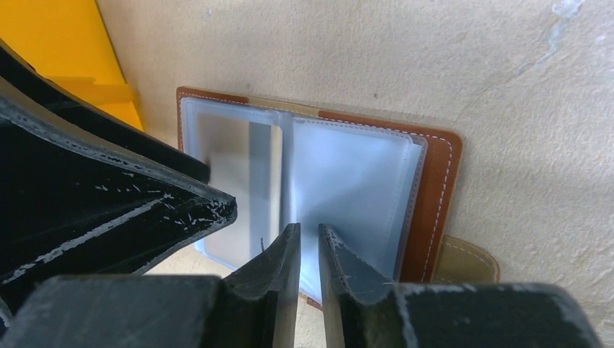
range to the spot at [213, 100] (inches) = 7
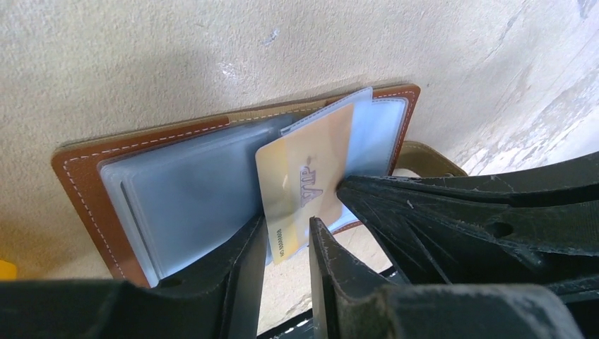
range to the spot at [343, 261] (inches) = 4
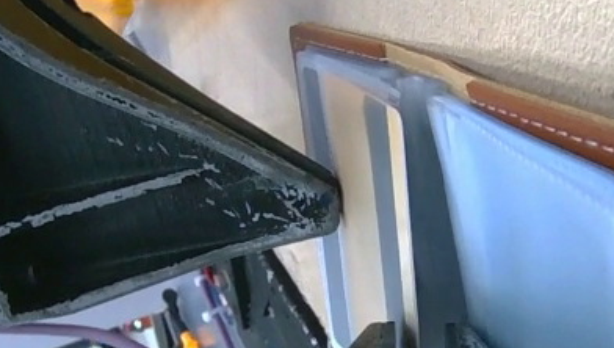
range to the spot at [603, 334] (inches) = 3
